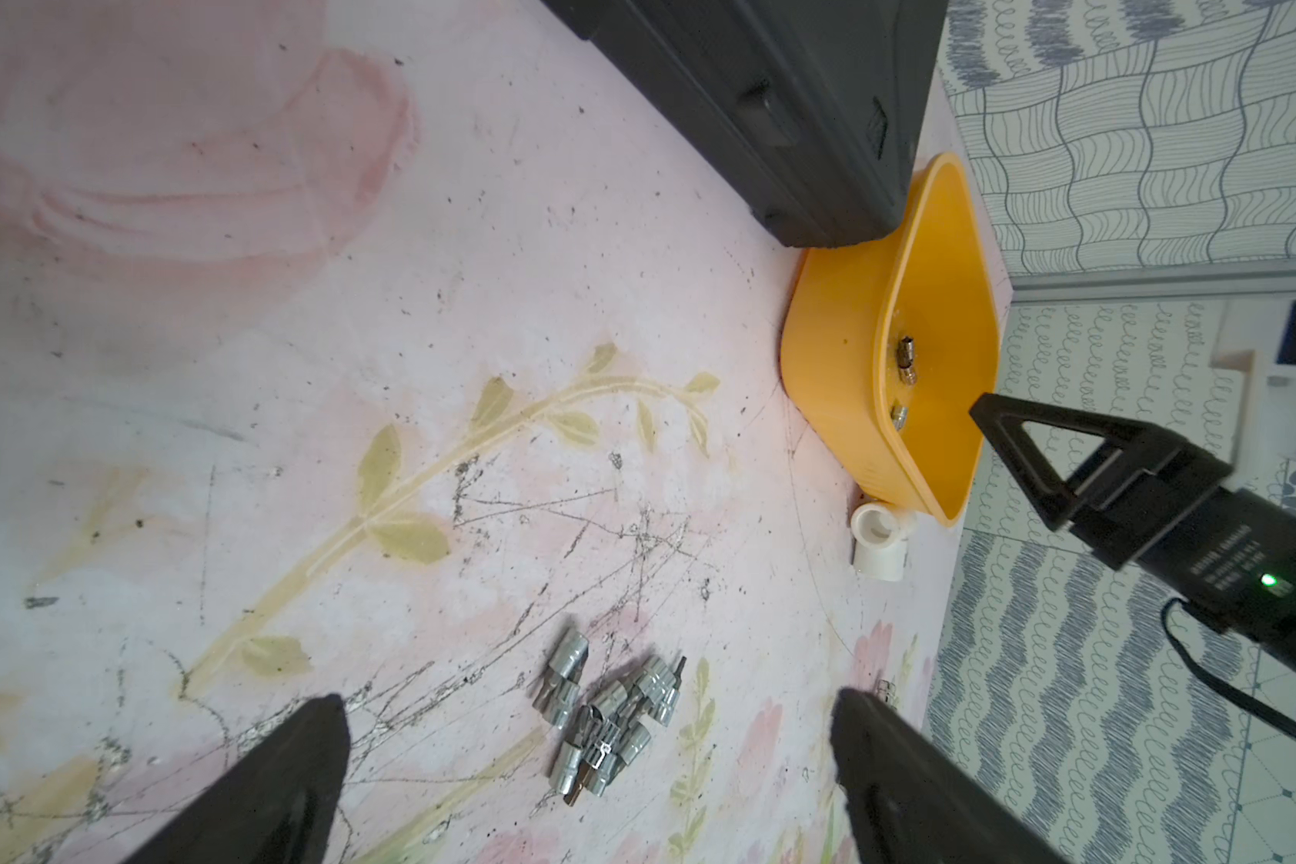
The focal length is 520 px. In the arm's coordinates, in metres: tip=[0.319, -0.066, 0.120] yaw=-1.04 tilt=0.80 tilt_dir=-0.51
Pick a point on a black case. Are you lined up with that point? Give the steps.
Black case: at (786, 73)
Going straight down, the gripper lands at: (383, 573)
Error right in the image ≈ 0.124 m
Error up in the image ≈ 0.162 m
Image right, in the arm's axes = (cos(yaw), sin(yaw)) = (cos(-1.04), sin(-1.04)) = (0.506, -0.862)
Image up, in the arm's axes = (-sin(yaw), cos(yaw)) = (0.862, 0.506)
Move = error right × image right + error up × image up = 0.124 × (0.506, -0.862) + 0.162 × (0.862, 0.506) = (0.202, -0.025) m
Goal = tip + move = (0.319, -0.066) + (0.202, -0.025) = (0.521, -0.091) m
Distance to move = √(0.202² + (-0.025)²) = 0.204 m
Lined up (within 0.02 m)? 0.204 ≥ 0.02, so no
